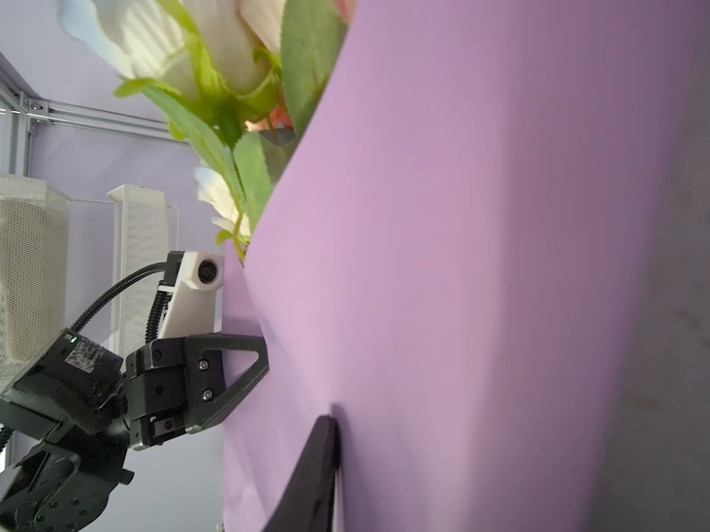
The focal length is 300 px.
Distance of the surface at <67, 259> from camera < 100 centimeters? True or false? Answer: true
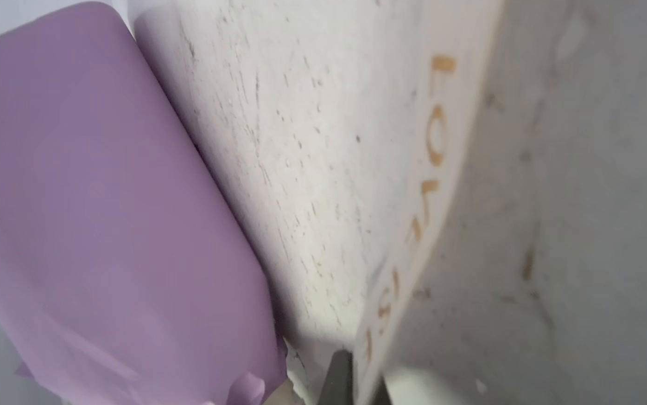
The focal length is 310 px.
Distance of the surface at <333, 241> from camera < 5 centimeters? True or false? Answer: false
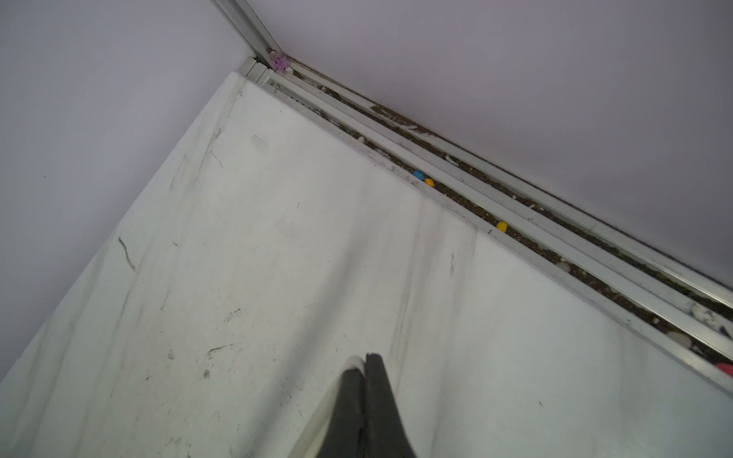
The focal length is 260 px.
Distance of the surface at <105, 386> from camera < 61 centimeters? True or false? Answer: true
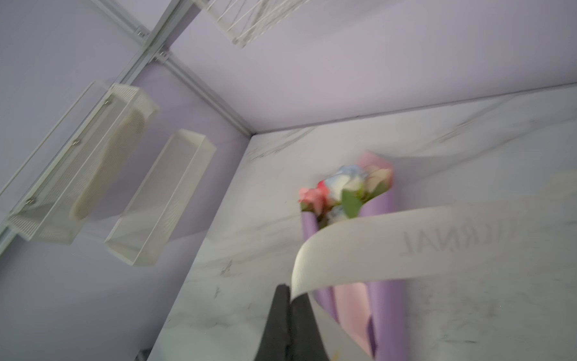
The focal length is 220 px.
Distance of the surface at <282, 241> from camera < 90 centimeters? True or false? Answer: true
